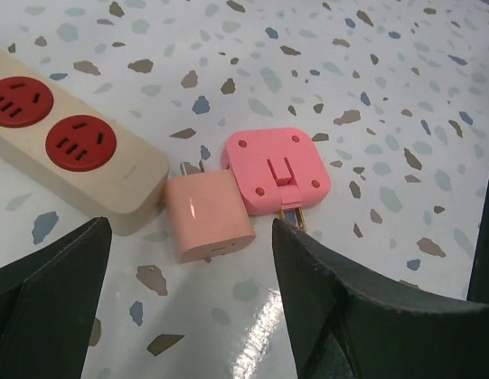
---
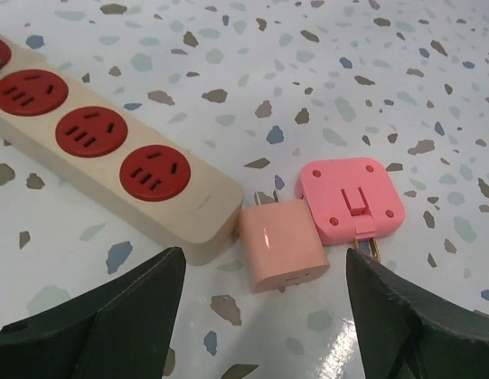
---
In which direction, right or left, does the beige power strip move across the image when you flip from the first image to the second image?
right
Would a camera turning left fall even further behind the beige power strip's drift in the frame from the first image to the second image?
yes
